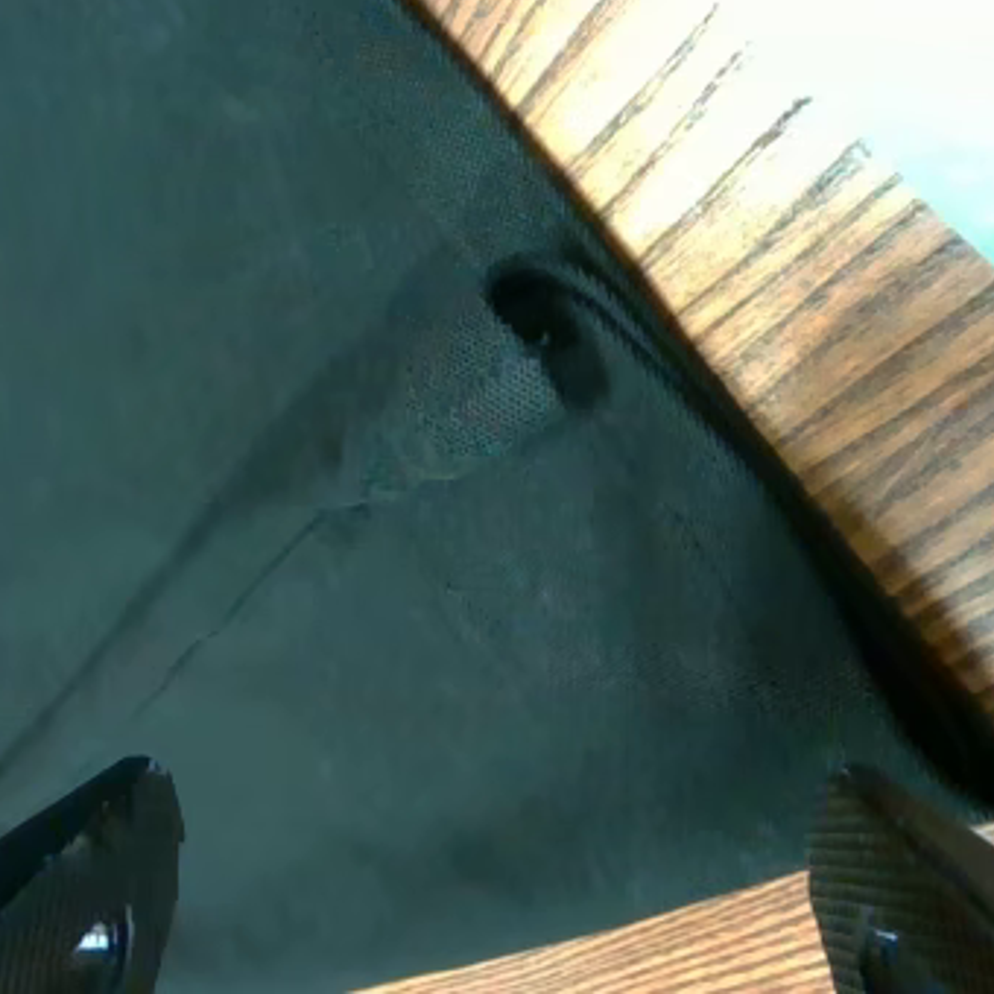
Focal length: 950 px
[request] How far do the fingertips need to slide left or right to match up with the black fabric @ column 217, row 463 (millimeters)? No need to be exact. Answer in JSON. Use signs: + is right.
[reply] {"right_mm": -61}
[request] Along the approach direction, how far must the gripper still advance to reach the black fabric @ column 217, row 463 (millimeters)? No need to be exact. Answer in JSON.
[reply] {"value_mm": 118}
